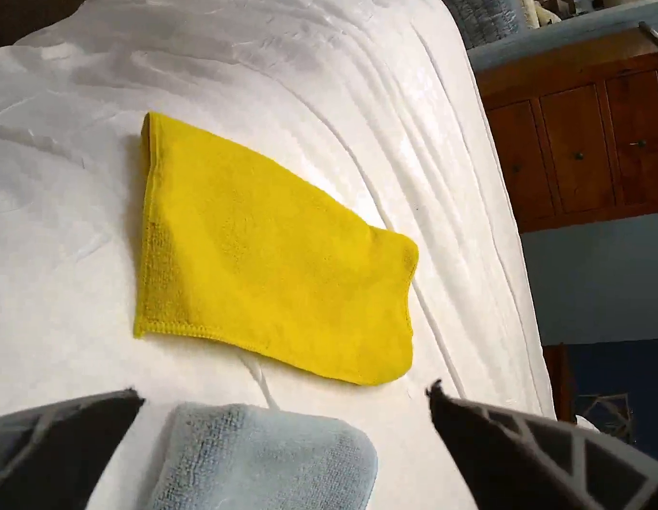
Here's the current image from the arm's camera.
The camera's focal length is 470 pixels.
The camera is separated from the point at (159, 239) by 0.216 metres.
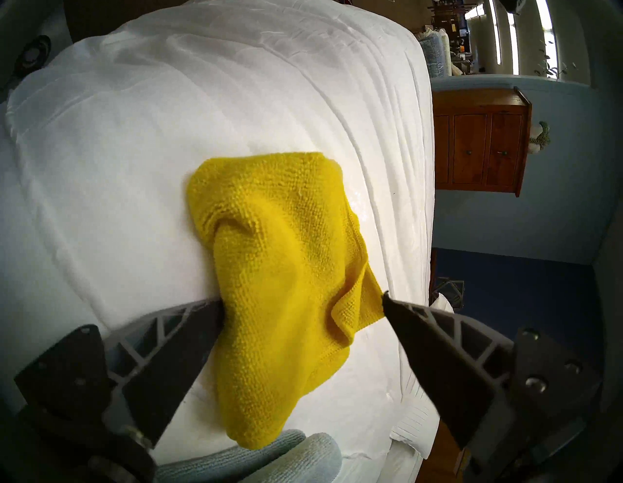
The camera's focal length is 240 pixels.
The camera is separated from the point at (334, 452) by 0.132 metres.
